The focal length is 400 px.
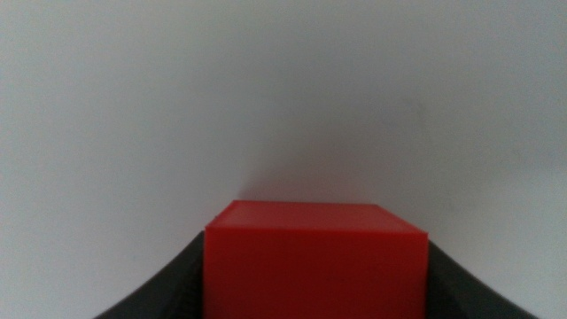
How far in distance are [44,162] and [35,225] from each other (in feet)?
0.068

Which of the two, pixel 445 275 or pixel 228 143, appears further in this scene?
pixel 228 143

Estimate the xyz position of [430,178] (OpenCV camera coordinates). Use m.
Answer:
(0.051, 0.006, 0.133)

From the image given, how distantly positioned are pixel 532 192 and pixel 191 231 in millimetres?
114

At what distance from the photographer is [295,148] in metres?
0.132

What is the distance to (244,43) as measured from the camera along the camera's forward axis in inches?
5.14

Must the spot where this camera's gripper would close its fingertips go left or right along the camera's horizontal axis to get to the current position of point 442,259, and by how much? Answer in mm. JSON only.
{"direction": "right", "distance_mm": 33}

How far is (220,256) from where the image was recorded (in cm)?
8.9

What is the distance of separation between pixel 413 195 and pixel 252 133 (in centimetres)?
5.7

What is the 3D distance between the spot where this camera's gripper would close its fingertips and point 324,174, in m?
0.032

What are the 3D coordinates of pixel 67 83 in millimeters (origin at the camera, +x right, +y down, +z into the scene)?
(-68, -25, 130)

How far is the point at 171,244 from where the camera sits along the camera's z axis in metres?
0.132

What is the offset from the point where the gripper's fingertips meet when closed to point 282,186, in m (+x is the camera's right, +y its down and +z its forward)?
(-0.006, -0.024, 0.013)

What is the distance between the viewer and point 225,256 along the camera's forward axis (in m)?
0.089

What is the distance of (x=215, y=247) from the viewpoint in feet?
0.292

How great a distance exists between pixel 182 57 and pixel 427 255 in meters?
0.094

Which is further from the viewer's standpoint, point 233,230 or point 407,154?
point 407,154

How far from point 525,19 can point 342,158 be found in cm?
7.6

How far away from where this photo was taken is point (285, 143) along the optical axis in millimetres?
132

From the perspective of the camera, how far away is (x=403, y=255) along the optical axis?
0.292ft

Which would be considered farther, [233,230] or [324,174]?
[324,174]

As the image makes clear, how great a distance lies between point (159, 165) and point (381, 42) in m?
0.083

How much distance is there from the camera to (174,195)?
5.18 inches

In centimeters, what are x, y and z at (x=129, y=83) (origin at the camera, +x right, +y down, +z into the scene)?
(-4.8, -2.5, 13.0)
